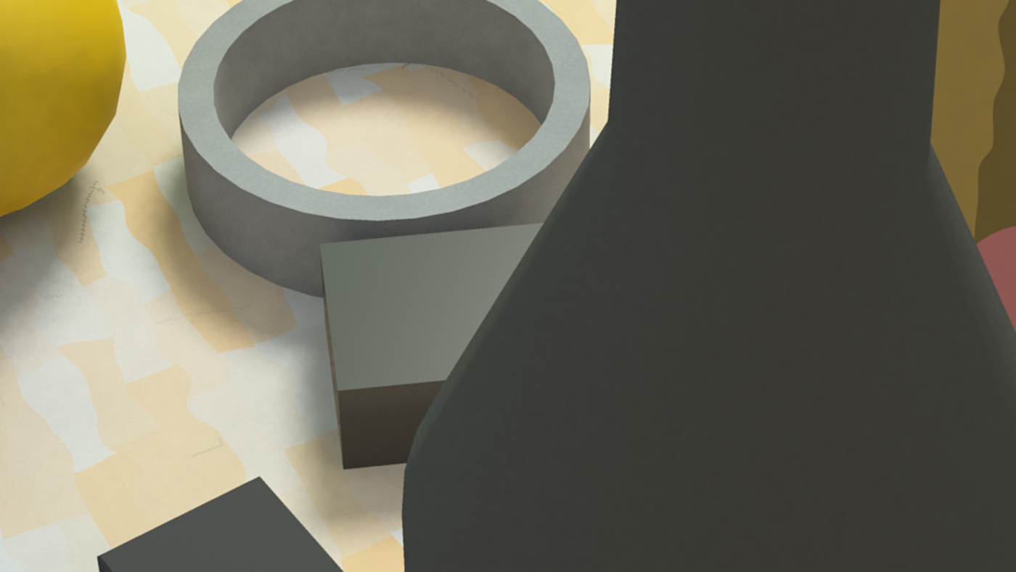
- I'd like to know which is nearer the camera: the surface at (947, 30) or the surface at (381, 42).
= surface at (381, 42)
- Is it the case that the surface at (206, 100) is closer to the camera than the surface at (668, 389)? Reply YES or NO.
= NO
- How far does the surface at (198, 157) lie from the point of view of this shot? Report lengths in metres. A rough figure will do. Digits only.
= 0.61
